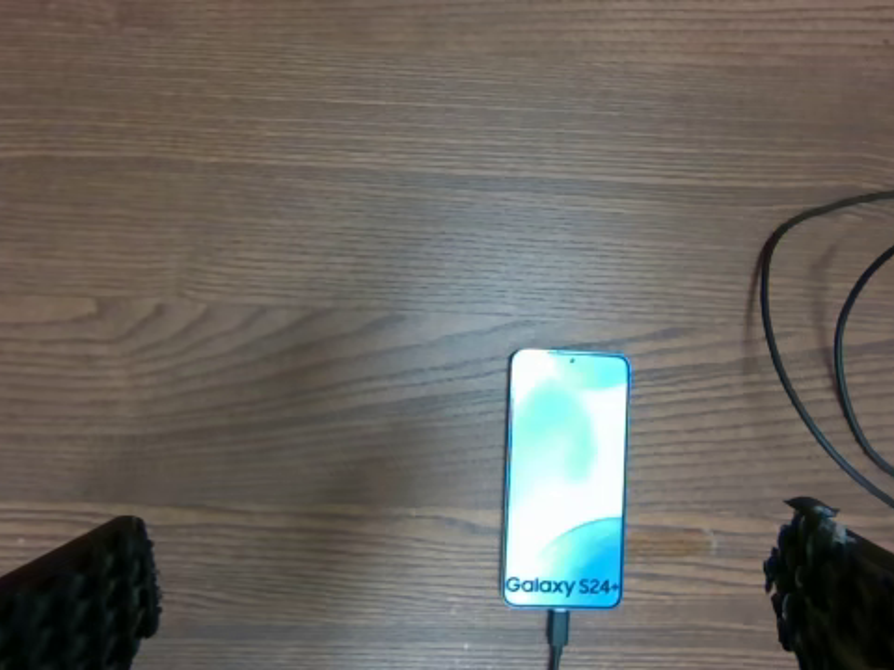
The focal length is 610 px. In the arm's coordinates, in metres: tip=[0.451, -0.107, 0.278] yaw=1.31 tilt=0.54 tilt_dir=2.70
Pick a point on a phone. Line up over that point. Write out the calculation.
Phone: pixel (567, 477)
Where the gripper would land: (397, 423)
Error right in the picture ~ 0.104 m
Error up in the picture ~ -0.032 m
Picture right, in the arm's axes = (cos(yaw), sin(yaw)) = (cos(1.31), sin(1.31)) = (0.258, 0.966)
Picture up, in the arm's axes = (-sin(yaw), cos(yaw)) = (-0.966, 0.258)
Move = error right * picture right + error up * picture up = 0.104 * (0.258, 0.966) + (-0.032) * (-0.966, 0.258) = (0.058, 0.092) m
Goal = tip + move = (0.451, -0.107) + (0.058, 0.092) = (0.509, -0.015) m
Distance to move = sqrt(0.058**2 + 0.092**2) = 0.109 m
Already lined up (within 0.02 m)? 0.109 >= 0.02, so no
